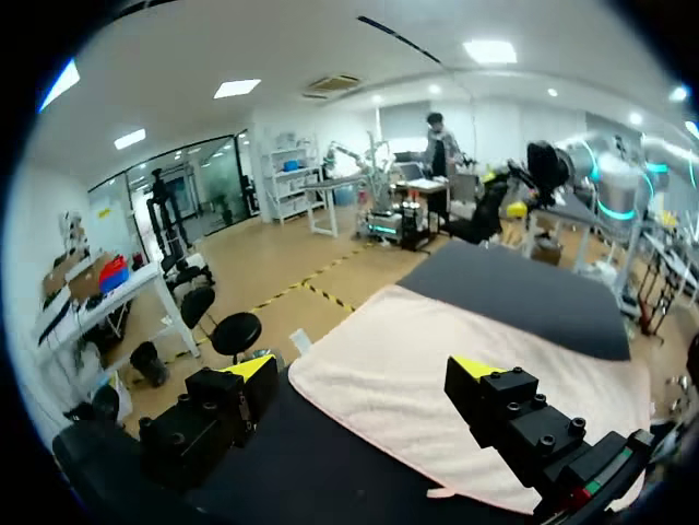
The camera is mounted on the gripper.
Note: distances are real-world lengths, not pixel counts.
[INFO] point x=255, y=128 to point x=384, y=259 dist: 2.99 meters
[INFO] point x=255, y=128 z-depth: 2.94 meters
[INFO] closer to viewer point x=384, y=259 vs point x=372, y=92: Point x=384, y=259
[INFO] camera range to point x=511, y=385: 0.07 meters
[INFO] measured depth of point x=509, y=322: 0.42 meters
[INFO] range offset point x=380, y=119 behind point x=404, y=76: 2.07 meters
